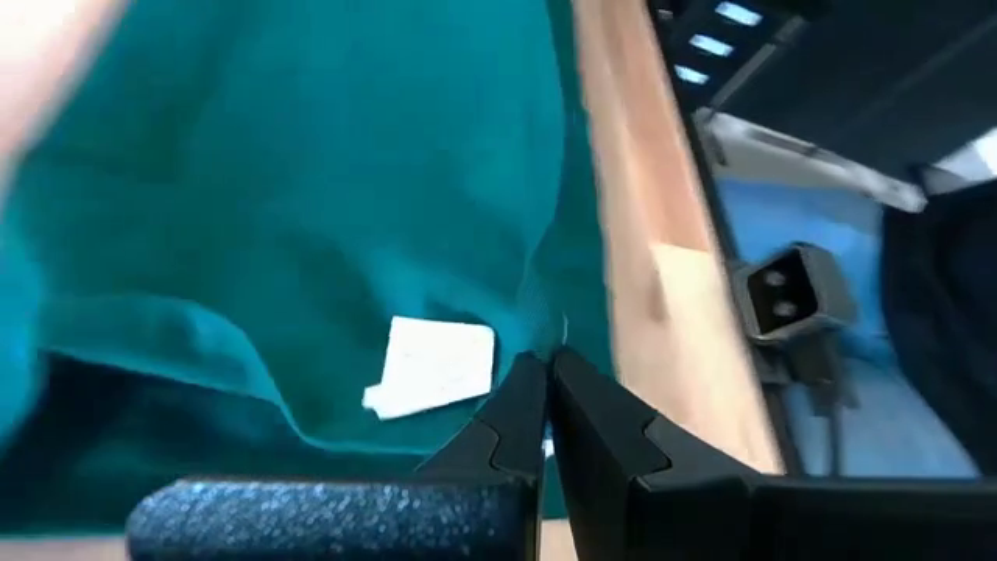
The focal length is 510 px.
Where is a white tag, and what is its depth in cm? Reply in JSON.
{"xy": [441, 351], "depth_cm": 21.4}
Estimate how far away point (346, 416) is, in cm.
18.9
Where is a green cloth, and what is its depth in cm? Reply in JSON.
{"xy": [306, 170], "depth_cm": 23.1}
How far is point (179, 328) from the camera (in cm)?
18.0
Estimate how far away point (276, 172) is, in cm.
22.5
